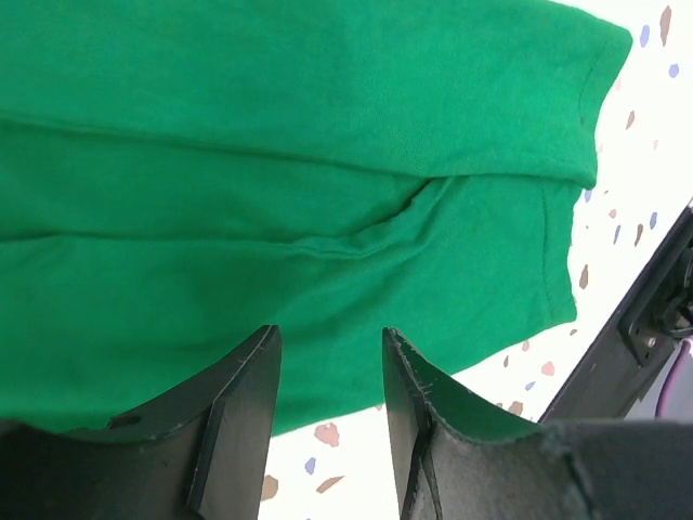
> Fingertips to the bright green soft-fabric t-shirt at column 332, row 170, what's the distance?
Something like 74 mm.
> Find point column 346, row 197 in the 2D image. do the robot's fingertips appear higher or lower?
In the 2D image, the robot's fingertips appear lower than point column 346, row 197.
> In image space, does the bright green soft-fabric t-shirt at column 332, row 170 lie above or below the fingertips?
The bright green soft-fabric t-shirt at column 332, row 170 appears above the fingertips in the picture.
